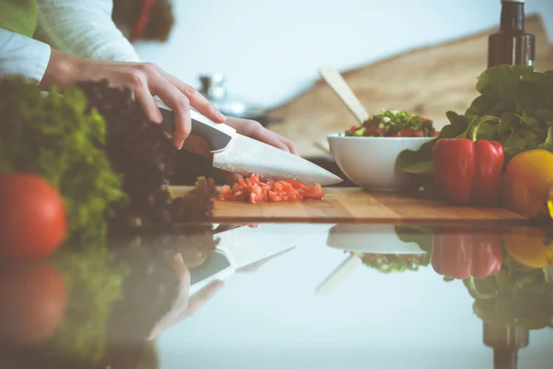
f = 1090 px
Prompt: How far does the wooden cutting board at <356, 208> extend at its longest, in m? Number only.
Response: 0.4

Prompt: Guess how far the red bell pepper at <468, 170> is from the lens. Use m. Number only.
Response: 1.4

Prompt: Please compute the straight-line distance between the chef's knife at <250, 153> and the red bell pepper at <468, 170>. Use m. Number only.
Response: 0.3

